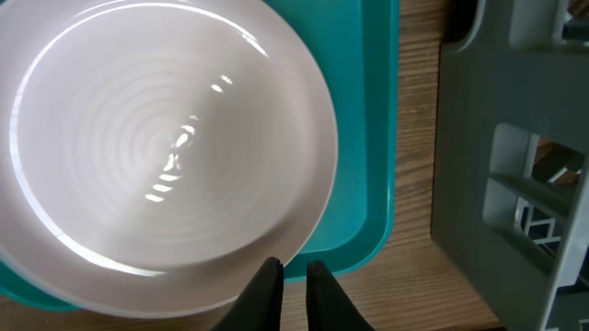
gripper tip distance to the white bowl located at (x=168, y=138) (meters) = 0.135
